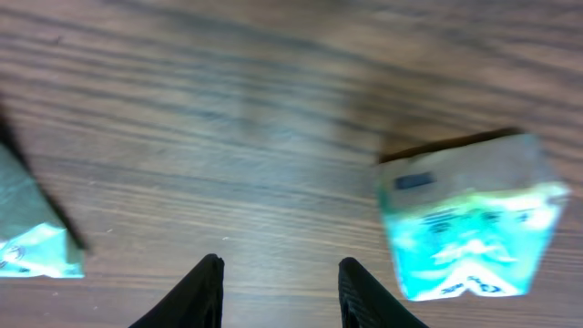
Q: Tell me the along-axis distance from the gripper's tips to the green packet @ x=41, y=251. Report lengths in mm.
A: The green packet @ x=41, y=251 is 32 millimeters ahead.
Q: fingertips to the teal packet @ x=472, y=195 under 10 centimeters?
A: yes
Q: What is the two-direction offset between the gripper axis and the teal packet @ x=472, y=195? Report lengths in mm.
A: The alignment correction needed for the teal packet @ x=472, y=195 in the gripper's frame is 59 millimeters to the right and 23 millimeters up.
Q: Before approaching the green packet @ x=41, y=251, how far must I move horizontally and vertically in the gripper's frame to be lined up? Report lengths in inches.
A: The gripper should go 4.5 inches to the left and 0.9 inches down.
